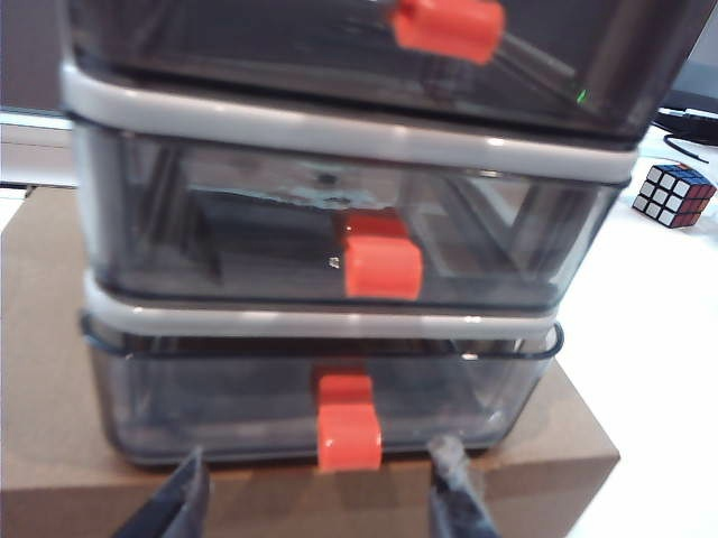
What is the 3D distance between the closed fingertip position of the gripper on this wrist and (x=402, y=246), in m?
0.053

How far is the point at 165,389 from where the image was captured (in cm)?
13.8

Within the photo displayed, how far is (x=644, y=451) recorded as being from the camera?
0.318 metres

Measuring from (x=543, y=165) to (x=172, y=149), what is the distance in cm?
8.4

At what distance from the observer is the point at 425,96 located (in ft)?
0.363

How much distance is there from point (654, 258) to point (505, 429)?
1.582ft

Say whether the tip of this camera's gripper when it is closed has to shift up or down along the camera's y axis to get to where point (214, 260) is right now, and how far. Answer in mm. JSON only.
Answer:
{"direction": "up", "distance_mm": 40}

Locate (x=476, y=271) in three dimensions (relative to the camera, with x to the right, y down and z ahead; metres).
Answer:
(0.030, 0.000, 0.142)

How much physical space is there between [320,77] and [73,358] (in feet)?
0.459

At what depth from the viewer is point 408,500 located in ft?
0.575

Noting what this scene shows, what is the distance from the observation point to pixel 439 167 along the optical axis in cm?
11.8

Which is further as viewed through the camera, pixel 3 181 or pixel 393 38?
pixel 3 181

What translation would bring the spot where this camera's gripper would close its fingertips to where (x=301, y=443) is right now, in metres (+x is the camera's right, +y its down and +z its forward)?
(-0.011, 0.015, 0.062)

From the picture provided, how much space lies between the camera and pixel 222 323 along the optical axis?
0.129 m

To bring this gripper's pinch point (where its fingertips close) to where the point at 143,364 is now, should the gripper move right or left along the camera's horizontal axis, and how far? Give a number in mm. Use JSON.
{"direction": "left", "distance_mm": 49}

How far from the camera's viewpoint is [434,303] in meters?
0.144

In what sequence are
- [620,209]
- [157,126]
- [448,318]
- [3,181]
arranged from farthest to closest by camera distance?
[620,209] → [3,181] → [448,318] → [157,126]

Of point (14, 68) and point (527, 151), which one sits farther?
point (14, 68)

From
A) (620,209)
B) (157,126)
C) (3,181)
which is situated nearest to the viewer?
(157,126)

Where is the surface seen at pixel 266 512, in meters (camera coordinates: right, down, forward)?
(-0.033, 0.078, 0.165)

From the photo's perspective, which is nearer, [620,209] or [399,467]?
[399,467]

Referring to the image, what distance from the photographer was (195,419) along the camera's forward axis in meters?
0.146

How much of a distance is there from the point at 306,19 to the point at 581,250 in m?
0.094

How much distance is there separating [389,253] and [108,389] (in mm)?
84

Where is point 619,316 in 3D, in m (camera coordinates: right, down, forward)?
(0.220, 0.041, 0.448)

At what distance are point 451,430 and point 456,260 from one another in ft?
0.214

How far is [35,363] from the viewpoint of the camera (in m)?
0.175
